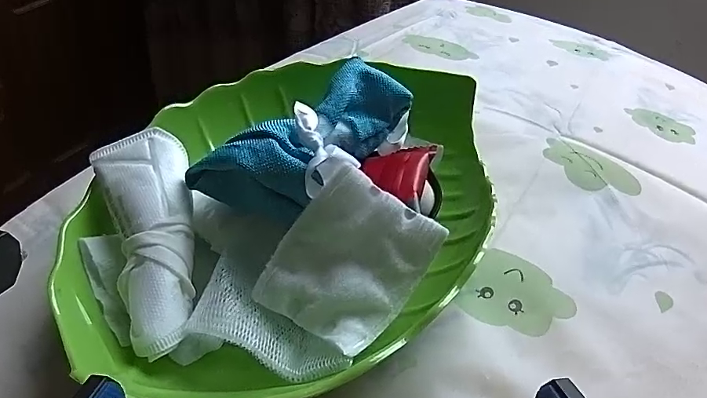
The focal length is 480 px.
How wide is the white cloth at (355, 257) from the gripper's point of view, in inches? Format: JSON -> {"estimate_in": 1.9}
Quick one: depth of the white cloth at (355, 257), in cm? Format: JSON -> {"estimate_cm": 16.8}
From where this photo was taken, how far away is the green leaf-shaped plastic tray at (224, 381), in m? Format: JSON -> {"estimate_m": 0.160}
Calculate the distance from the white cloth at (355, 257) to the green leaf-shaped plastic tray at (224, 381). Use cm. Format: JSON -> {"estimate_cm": 6.3}
